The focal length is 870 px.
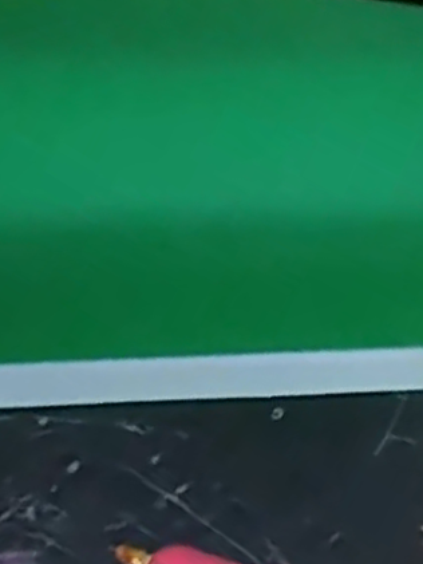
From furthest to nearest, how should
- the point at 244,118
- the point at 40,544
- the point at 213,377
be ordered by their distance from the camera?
1. the point at 244,118
2. the point at 213,377
3. the point at 40,544

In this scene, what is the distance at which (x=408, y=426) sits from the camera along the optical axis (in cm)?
52.6

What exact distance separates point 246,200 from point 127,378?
1.450ft

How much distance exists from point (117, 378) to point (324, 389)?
127 mm

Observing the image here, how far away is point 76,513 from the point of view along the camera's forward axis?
494 mm

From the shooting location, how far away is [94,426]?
52.0 cm

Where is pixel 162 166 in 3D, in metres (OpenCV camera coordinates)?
(-0.051, -0.120, 0.906)

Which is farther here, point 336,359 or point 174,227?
point 174,227

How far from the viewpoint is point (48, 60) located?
816 millimetres

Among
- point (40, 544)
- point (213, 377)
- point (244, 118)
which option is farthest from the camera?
point (244, 118)

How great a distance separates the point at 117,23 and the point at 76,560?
0.53 metres

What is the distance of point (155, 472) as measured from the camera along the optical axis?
505 mm

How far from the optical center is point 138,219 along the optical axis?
35.92 inches

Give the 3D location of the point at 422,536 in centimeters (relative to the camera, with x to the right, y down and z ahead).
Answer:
(11.6, 13.9, 49.3)

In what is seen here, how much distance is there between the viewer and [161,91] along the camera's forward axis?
87.7 centimetres

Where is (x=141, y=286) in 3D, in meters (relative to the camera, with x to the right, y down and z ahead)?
(-0.074, 0.003, 0.941)

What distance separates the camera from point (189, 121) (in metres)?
0.90

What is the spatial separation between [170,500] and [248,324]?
51.4cm

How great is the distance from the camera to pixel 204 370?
1.807ft

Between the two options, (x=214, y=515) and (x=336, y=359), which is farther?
(x=336, y=359)

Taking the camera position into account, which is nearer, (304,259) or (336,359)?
(336,359)

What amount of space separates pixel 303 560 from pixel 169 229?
0.50m

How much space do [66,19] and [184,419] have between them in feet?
1.48
